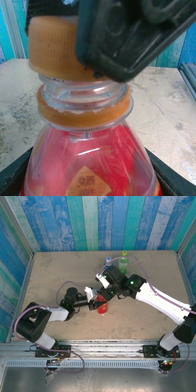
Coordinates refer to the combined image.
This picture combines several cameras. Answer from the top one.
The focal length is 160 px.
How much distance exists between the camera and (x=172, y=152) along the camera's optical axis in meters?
0.285

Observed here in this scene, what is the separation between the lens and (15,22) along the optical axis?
0.688 metres

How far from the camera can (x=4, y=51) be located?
2.246ft

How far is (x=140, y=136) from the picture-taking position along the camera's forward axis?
0.316 meters

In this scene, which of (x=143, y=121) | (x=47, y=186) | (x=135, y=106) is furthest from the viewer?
(x=135, y=106)

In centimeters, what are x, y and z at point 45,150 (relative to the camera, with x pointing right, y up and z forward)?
(-2.4, -2.5, 7.2)

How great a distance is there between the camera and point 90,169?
6.9cm

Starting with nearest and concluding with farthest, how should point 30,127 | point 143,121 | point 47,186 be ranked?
point 47,186
point 30,127
point 143,121

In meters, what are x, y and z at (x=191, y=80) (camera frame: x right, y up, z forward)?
(0.300, 0.057, 0.534)

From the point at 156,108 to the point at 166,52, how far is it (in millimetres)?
346

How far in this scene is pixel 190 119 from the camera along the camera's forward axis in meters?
0.360

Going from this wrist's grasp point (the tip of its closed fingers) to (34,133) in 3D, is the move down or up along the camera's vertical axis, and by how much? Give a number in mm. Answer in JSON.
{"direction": "down", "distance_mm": 40}

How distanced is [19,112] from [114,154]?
36.1 centimetres

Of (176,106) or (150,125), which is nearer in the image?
(150,125)

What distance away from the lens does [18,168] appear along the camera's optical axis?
0.064 metres

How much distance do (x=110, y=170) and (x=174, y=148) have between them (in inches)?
10.35

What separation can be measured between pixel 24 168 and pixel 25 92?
429 millimetres

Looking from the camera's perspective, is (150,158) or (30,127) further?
(30,127)

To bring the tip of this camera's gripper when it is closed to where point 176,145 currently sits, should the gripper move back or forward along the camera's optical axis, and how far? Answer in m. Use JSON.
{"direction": "forward", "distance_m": 0.204}

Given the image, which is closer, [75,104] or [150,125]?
[75,104]

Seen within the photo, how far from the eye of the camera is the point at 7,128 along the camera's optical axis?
32.7cm

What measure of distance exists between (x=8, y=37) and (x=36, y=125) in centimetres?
56.7

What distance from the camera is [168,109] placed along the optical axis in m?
0.392

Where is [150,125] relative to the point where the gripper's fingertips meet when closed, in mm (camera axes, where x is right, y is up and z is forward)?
(117, -25, 248)

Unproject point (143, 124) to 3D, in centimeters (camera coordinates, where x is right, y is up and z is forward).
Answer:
(9.5, -5.6, 34.5)

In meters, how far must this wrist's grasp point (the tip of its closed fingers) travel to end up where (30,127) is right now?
0.275

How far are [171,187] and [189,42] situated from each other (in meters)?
0.679
